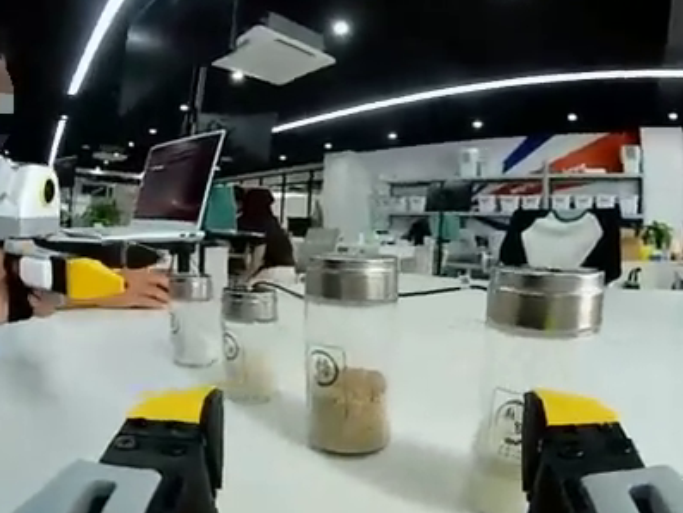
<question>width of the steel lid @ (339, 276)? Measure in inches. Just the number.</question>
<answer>1.0</answer>
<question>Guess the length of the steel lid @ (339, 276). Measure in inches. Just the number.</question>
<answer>2.0</answer>
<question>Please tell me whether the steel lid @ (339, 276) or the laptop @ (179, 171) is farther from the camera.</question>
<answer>laptop</answer>
